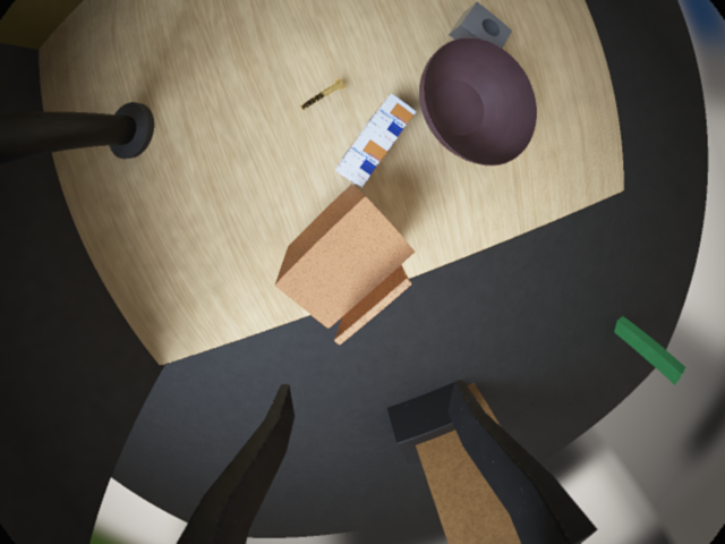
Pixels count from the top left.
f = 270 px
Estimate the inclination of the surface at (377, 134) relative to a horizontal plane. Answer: ~0°
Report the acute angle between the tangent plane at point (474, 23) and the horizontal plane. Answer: ~0°
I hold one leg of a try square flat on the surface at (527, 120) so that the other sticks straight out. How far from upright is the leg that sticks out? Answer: ~78°
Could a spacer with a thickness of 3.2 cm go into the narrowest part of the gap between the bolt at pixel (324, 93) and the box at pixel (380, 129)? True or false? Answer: true
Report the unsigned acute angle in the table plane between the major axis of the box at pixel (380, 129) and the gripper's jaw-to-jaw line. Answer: ~56°
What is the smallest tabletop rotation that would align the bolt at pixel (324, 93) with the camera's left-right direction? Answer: ~33°
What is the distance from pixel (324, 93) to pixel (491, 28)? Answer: ~28.7 cm
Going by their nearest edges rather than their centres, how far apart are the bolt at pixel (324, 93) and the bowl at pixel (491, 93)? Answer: ~9.8 cm
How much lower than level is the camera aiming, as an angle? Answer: ~65°
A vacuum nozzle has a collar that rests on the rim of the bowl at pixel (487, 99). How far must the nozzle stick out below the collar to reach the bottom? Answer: ~7.8 cm
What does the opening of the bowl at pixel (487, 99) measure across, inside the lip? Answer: ~17.5 cm
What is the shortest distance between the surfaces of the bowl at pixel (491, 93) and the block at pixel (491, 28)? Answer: ~2.0 cm
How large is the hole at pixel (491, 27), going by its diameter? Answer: ~3.2 cm
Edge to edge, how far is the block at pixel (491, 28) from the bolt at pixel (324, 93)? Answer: ~19.1 cm
